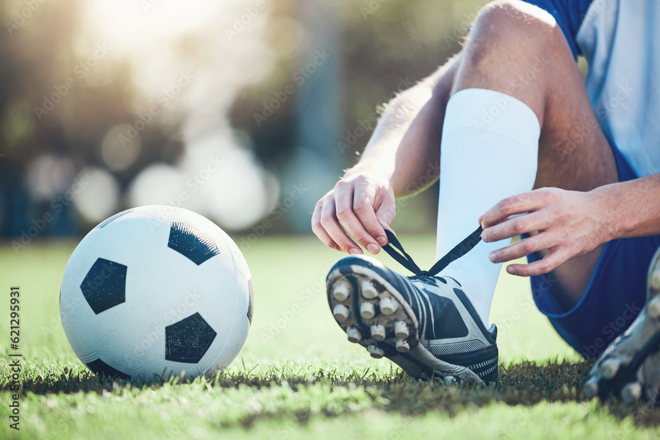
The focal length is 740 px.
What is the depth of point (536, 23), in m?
0.962
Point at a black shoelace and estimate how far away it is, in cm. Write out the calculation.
Pixel: (439, 263)
Opposite edges: (389, 255), (480, 239)
Span in the image = √((480 - 389)² + (255 - 239)²) = 92 px
Real span ≈ 11.2 cm
Depth = focal length · real span / span in the image = 740 · 11.2 / 92 = 90.1 cm
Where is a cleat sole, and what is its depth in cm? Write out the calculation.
Pixel: (386, 322)
Opposite edges: (332, 269), (482, 382)
Span in the image = √((482 - 332)² + (382 - 269)²) = 188 px
Real span ≈ 19.9 cm
Depth = focal length · real span / span in the image = 740 · 19.9 / 188 = 78.3 cm
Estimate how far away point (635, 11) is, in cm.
104.2
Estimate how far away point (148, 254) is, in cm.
89.5
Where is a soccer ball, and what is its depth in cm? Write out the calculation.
Pixel: (156, 295)
Opposite edges: (59, 299), (252, 291)
Span in the image = √((252 - 59)² + (299 - 291)²) = 193 px
Real span ≈ 23.3 cm
Depth = focal length · real span / span in the image = 740 · 23.3 / 193 = 89.3 cm
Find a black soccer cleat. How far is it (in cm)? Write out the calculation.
Pixel: (414, 316)
Opposite edges: (330, 270), (497, 363)
Span in the image = √((497 - 330)² + (363 - 270)²) = 191 px
Real span ≈ 20.7 cm
Depth = focal length · real span / span in the image = 740 · 20.7 / 191 = 80.2 cm
